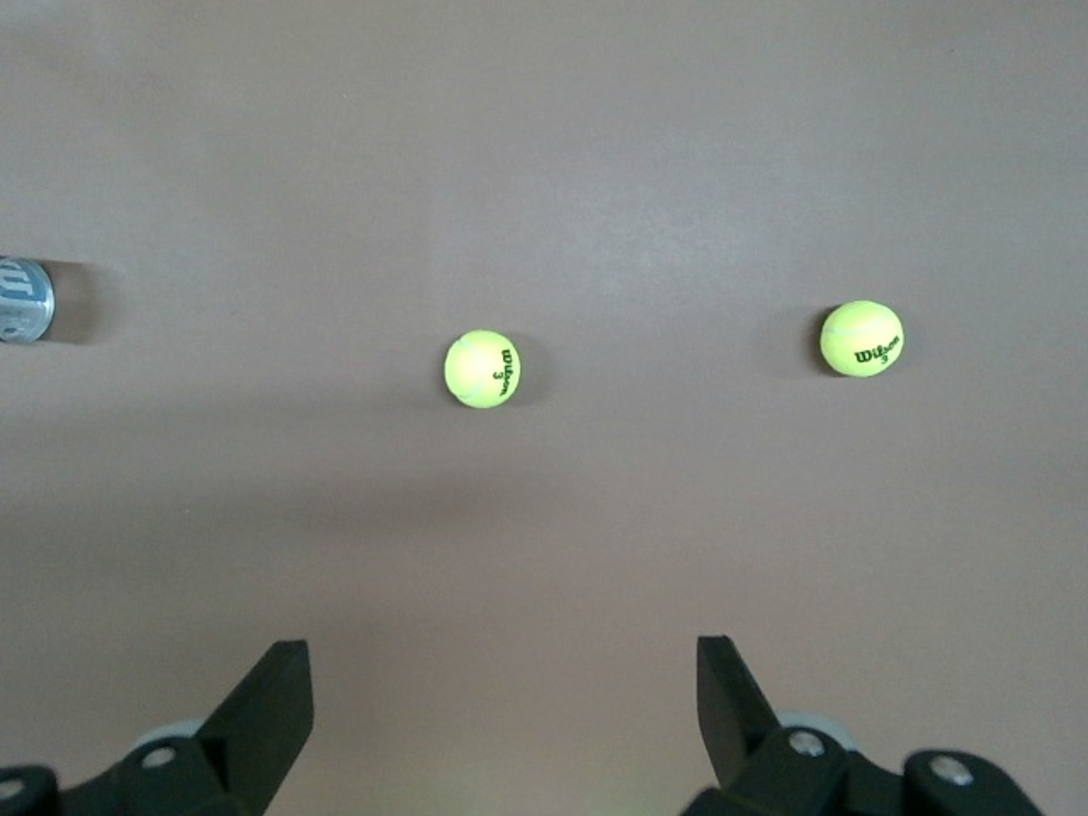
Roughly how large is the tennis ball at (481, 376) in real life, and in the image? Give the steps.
Actual size ≈ 6.6 cm
Edge pixels: (481, 330), (481, 407)
Apparent size = 407 - 330 = 77 px
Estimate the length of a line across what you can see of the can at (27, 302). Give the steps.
Actual size ≈ 7.4 cm
Edge pixels: (27, 259), (27, 342)
Apparent size = 342 - 259 = 83 px
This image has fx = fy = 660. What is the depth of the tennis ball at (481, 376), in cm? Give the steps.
Distance from the camera = focal length × actual size / apparent size = 660 × 6.6 / 77 = 56.6 cm
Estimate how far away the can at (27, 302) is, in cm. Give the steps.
Distance from the camera = focal length × actual size / apparent size = 660 × 7.4 / 83 = 58.8 cm
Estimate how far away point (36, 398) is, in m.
0.62
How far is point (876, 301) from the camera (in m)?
0.62
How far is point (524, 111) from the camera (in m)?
0.59
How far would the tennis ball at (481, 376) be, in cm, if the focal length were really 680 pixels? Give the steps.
Distance from the camera = focal length × actual size / apparent size = 680 × 6.6 / 77 = 58.3 cm
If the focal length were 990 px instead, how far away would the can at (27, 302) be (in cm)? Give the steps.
Distance from the camera = focal length × actual size / apparent size = 990 × 7.4 / 83 = 88.3 cm
